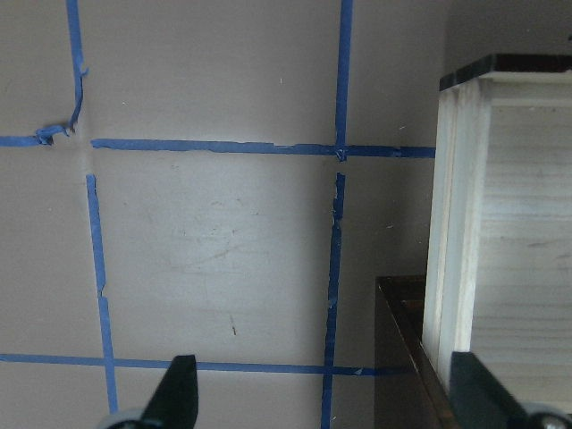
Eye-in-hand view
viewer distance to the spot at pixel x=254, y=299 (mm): 433
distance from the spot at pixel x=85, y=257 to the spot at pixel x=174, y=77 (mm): 205
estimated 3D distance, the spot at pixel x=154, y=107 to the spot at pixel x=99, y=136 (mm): 60
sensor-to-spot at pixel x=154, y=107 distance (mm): 385
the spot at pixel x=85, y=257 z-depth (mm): 426
